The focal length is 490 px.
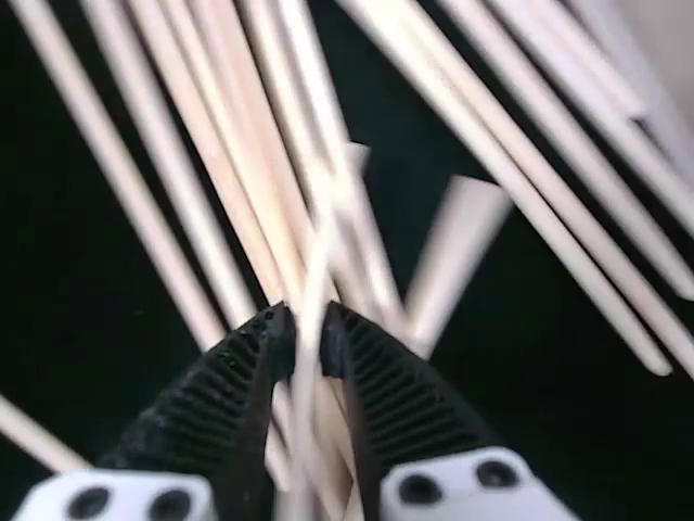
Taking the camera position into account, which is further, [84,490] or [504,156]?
[504,156]

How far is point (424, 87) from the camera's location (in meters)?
0.124

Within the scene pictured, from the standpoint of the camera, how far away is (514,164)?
0.128 m

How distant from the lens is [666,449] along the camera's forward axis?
14.5 centimetres

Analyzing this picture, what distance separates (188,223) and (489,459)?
0.090 metres

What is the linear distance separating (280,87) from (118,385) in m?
0.091

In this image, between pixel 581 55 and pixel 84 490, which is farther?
pixel 581 55

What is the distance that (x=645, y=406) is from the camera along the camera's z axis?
0.142 metres

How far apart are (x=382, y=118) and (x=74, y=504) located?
10.1cm

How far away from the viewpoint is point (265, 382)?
104 mm

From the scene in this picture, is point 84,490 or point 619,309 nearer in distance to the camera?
point 84,490

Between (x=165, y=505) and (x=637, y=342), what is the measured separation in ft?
0.416

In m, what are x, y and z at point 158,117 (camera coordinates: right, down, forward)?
(-0.045, -0.034, 0.124)

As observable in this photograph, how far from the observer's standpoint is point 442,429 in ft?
0.294

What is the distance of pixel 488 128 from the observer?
0.126 m

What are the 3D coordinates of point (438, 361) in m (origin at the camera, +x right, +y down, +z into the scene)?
(0.027, 0.030, 0.137)

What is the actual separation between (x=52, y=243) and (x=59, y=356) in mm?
31

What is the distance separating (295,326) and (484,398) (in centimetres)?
5.8

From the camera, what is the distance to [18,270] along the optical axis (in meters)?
0.128

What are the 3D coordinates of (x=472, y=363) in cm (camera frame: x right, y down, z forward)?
(3.7, 3.0, 13.8)

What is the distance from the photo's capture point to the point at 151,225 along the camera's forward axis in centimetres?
12.8
